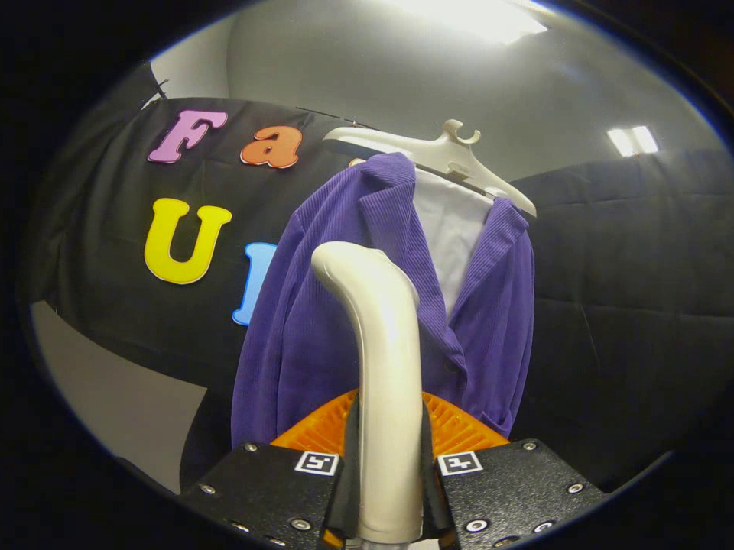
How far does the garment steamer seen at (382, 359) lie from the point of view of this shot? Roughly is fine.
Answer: 11 centimetres or so.
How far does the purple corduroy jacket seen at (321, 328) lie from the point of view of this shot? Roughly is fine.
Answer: 23 centimetres or so.
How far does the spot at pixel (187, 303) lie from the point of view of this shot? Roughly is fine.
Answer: 64 centimetres or so.
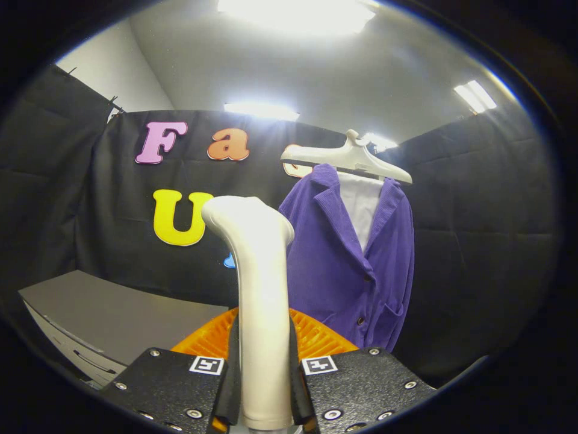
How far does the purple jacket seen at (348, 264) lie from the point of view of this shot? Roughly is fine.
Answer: 40 centimetres or so.
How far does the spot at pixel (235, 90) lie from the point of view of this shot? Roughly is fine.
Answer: 208 centimetres or so.
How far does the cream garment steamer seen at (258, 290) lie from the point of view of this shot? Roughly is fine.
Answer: 11 centimetres or so.
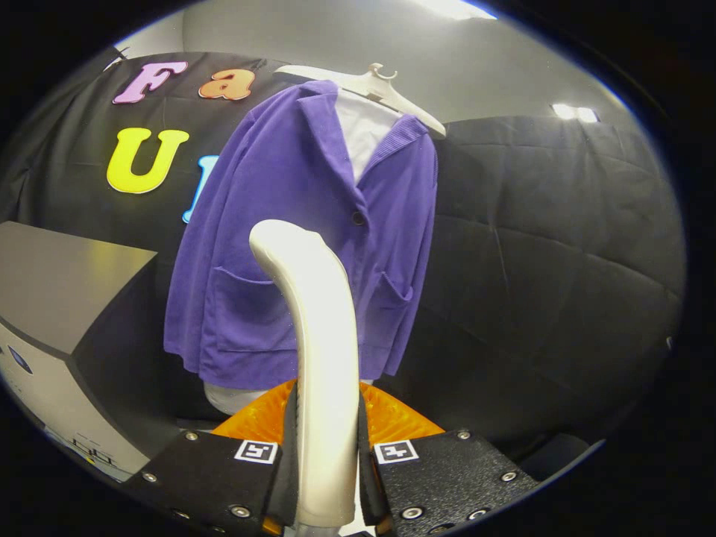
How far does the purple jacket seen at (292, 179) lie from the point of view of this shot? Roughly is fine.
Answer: 31 centimetres or so.
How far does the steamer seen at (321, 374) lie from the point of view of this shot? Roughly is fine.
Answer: 10 centimetres or so.
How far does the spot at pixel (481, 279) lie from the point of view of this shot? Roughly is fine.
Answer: 75 centimetres or so.
